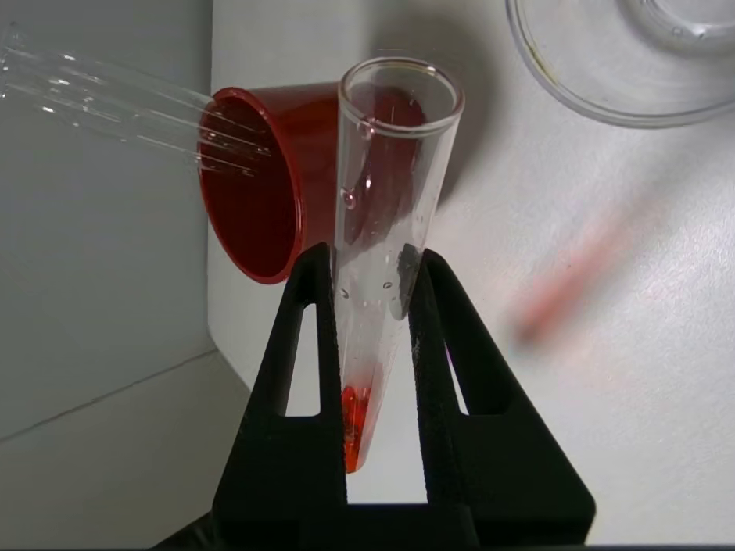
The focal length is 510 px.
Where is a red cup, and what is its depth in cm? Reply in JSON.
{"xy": [272, 208], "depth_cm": 25.4}
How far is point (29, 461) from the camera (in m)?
0.505
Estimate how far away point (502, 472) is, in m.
0.071
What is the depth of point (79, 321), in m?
0.449
